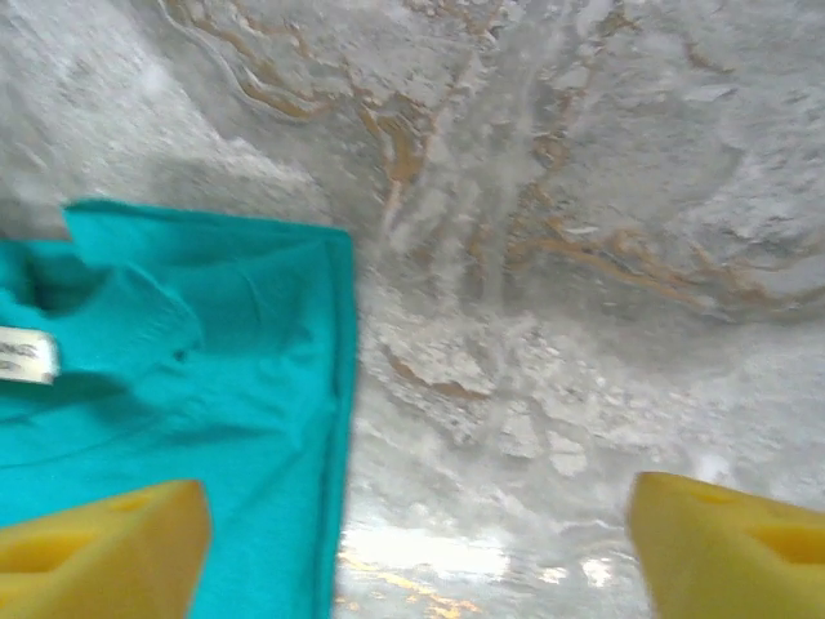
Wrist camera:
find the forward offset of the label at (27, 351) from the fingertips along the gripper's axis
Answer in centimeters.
7 cm.
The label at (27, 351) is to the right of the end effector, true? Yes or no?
No.
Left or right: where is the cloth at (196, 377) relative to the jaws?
Left.
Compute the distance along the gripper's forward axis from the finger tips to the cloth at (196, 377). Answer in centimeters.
7 cm.
